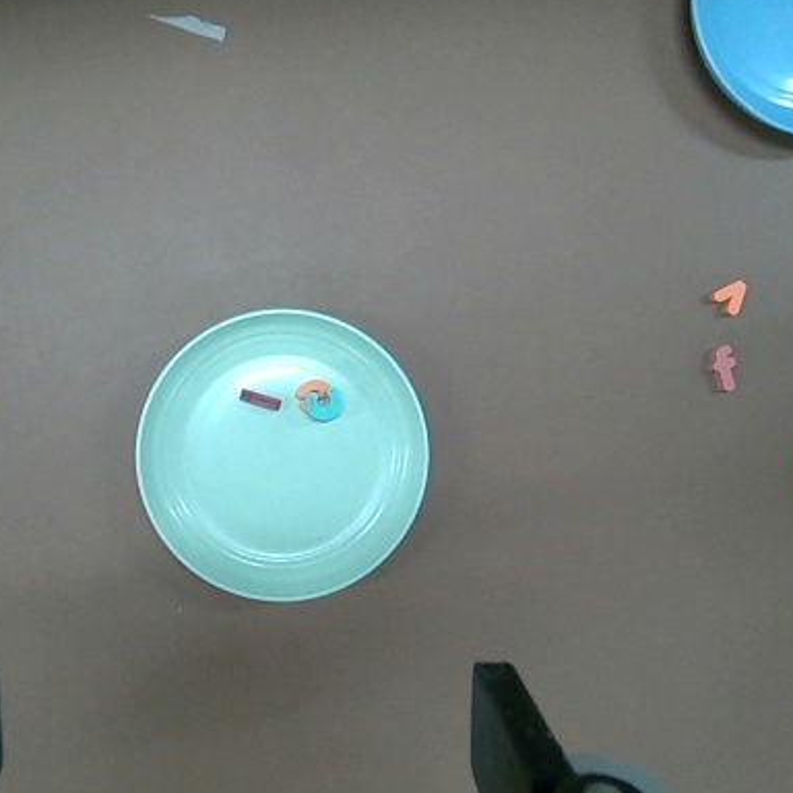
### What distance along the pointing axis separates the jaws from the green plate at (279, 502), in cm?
39.1 cm

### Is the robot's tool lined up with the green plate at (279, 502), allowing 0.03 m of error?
no

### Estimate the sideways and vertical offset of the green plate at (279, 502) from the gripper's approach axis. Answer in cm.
right by 0.3 cm and down by 6.0 cm

